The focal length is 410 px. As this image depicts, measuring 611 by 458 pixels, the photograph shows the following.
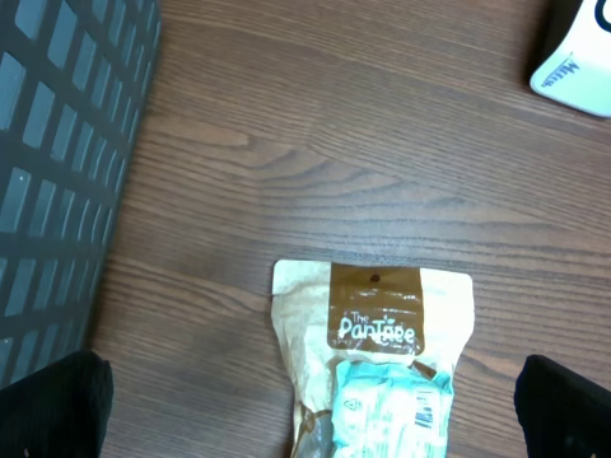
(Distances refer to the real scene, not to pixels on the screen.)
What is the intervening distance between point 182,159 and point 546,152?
1.018ft

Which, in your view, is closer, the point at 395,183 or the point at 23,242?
the point at 23,242

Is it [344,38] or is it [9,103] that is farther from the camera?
[344,38]

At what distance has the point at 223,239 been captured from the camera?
0.333 m

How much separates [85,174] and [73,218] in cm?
2.5

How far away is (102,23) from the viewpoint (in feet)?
0.685

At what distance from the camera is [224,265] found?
33.1 centimetres

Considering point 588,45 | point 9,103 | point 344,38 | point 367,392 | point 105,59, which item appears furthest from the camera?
point 344,38

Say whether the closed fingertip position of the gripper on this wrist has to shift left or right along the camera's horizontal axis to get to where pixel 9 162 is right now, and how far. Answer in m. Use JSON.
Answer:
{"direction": "left", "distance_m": 0.113}

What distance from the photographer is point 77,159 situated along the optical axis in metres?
0.214

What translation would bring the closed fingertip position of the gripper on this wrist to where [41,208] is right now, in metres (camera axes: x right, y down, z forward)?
(-0.120, -0.044, 0.093)

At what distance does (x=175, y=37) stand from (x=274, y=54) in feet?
0.280

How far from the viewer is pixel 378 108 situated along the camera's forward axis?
1.156ft

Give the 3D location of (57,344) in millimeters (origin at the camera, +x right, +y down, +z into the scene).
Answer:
(-144, 67, 238)

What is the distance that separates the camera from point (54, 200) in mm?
199

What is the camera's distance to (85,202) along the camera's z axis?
236 millimetres

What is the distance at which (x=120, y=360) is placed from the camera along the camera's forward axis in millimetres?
318

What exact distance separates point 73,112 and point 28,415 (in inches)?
6.64

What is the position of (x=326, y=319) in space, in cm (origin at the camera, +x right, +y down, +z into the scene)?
(1.5, 6.5, 29.7)

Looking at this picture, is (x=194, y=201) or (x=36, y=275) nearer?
(x=36, y=275)

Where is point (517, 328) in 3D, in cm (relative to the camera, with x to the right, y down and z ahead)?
(17.4, 8.2, 33.8)

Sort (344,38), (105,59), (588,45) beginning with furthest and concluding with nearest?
(344,38), (588,45), (105,59)

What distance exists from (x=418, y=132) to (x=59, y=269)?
28.3 centimetres

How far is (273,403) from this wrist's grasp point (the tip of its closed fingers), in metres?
0.249

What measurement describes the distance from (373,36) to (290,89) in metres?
0.088

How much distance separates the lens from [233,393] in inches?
12.61

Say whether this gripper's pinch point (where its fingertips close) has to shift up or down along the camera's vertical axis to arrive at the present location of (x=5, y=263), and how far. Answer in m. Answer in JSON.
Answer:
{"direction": "up", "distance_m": 0.020}
